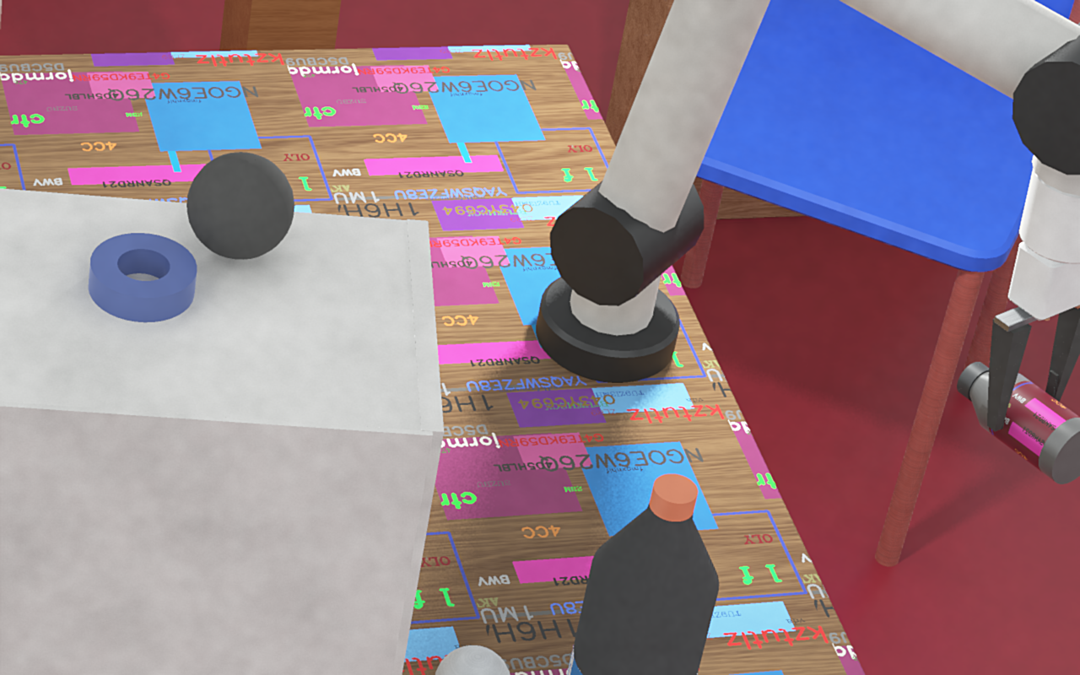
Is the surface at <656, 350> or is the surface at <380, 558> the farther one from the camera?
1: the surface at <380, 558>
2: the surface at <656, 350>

2

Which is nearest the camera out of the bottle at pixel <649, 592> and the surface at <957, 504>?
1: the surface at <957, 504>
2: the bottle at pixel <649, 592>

2

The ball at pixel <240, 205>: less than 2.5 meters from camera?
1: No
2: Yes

2

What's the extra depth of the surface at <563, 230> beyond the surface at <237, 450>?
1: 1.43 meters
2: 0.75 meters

2

